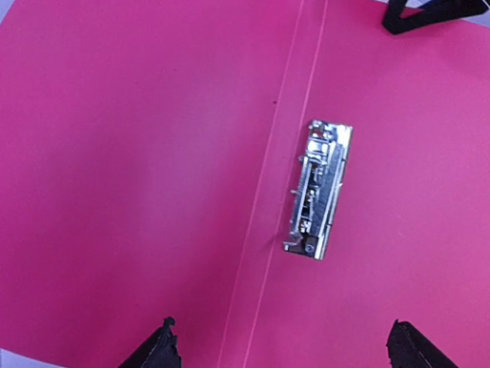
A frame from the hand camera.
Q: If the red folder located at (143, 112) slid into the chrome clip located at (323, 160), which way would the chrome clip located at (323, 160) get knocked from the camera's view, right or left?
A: Right.
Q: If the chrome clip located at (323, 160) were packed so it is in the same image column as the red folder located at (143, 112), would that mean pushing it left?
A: Yes.
